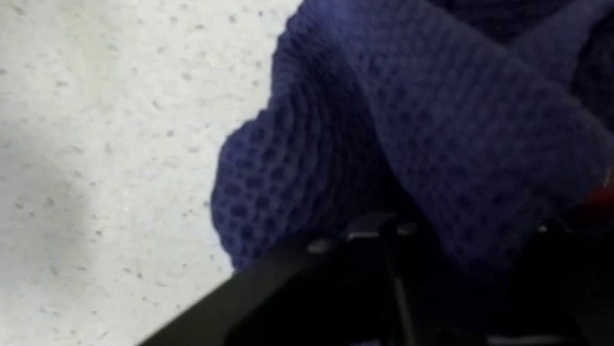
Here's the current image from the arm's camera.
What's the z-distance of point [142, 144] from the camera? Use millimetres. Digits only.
183
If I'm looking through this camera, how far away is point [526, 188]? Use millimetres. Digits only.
117
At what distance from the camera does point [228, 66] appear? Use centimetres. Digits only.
16.6
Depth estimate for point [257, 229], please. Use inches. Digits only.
5.5
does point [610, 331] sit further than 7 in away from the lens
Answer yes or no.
No
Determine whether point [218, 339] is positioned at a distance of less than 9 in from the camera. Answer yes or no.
Yes
